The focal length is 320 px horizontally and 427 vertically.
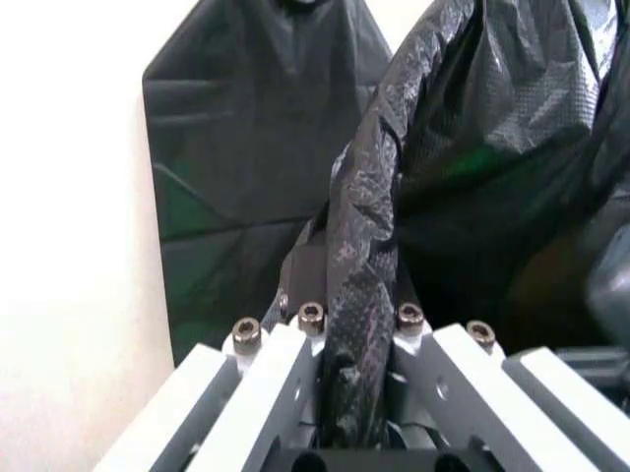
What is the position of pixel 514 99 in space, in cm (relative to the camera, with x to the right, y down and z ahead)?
(10.1, -5.2, 15.9)

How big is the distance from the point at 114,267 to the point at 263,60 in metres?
0.23

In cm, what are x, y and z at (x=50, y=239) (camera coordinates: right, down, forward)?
(-25.9, 0.1, 31.0)

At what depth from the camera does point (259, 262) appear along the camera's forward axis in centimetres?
37.5

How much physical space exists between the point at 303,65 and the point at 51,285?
0.31 m

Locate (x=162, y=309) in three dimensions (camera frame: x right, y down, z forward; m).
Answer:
(-0.174, 0.062, 0.368)

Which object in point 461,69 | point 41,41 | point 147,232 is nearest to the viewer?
point 461,69

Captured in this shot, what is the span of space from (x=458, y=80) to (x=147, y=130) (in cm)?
28.1

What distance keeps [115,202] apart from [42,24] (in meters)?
0.13

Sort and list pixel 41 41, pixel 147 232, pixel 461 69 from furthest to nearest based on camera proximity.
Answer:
pixel 147 232 > pixel 41 41 > pixel 461 69

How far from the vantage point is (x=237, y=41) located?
0.32 meters

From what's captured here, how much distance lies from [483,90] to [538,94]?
0.03 meters

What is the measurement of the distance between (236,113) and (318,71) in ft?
0.32

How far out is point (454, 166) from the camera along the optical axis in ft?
0.55

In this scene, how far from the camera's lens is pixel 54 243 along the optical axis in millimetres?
312

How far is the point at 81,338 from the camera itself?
0.34 m

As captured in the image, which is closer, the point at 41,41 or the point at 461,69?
the point at 461,69

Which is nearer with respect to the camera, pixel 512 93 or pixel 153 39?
pixel 512 93

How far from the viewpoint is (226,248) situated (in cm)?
35.9

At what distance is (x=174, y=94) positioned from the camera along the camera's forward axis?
30.9cm

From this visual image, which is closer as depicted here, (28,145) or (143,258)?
(28,145)

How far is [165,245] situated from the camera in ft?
1.10

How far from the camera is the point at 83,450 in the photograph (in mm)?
369
